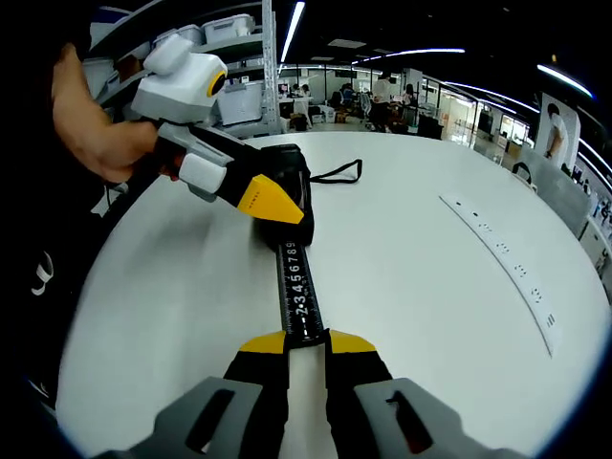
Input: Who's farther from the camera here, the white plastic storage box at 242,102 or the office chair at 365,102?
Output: The office chair
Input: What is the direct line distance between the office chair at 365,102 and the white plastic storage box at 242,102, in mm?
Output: 4267 millimeters
